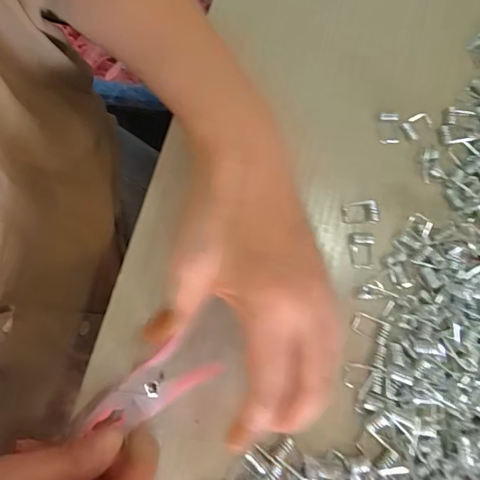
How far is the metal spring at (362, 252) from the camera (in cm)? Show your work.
Edges: (361, 232), (361, 268)
Real size: about 2.4 cm
Size in the image = 268 - 232 = 36 px
Focal length: about 450 px
Distance = focal length * real size / size in the image = 450 * 2.4 / 36 = 30.0 cm
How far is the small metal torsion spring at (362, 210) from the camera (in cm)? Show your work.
Edges: (341, 213), (379, 211)
Real size: about 2.5 cm
Size in the image = sqrt((379 - 341)^2 + (213 - 211)^2) = 38 px
Distance = focal length * real size / size in the image = 450 * 2.5 / 38 = 29.6 cm
